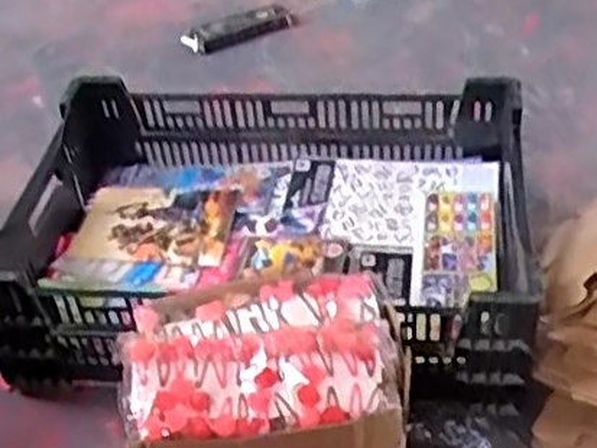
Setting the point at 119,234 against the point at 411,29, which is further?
the point at 411,29

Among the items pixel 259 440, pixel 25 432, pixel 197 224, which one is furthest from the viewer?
pixel 197 224

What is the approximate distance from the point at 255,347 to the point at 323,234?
0.383 metres

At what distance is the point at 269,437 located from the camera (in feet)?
2.261

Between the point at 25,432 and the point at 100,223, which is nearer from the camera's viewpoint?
the point at 25,432

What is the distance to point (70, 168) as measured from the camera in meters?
1.189

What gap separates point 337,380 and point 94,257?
0.497m

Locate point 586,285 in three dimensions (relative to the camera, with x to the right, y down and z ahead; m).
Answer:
(0.280, 0.060, 0.847)

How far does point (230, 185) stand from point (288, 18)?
1.876ft

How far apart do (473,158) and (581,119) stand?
0.353 metres

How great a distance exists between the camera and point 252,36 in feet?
5.230

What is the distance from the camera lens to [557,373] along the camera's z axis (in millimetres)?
881

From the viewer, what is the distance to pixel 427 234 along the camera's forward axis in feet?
3.469

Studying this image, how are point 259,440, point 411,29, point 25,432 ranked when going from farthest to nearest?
point 411,29 → point 25,432 → point 259,440

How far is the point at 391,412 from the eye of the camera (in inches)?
27.25

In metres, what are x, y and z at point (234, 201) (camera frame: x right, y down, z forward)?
(-0.083, -0.029, 1.139)

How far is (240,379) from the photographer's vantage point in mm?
720

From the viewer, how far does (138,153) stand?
4.078 ft

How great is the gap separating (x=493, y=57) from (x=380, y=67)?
0.208 m

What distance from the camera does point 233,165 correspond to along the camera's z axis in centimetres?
123.2

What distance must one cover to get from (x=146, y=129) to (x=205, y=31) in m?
0.422

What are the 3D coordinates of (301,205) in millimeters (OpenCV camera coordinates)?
(4, -24, 1137)

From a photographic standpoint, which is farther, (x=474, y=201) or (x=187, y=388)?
(x=474, y=201)
